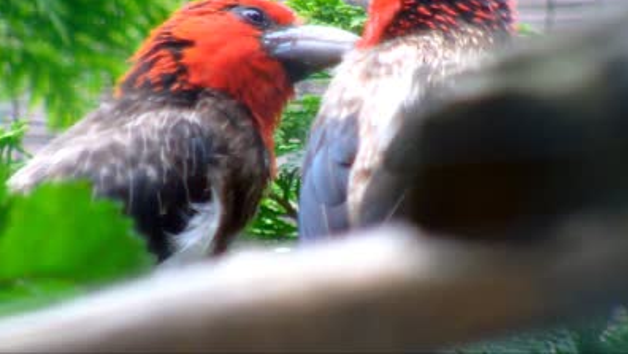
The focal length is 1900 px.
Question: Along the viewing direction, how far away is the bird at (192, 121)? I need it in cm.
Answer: It's roughly 53.7 centimeters from the lens.

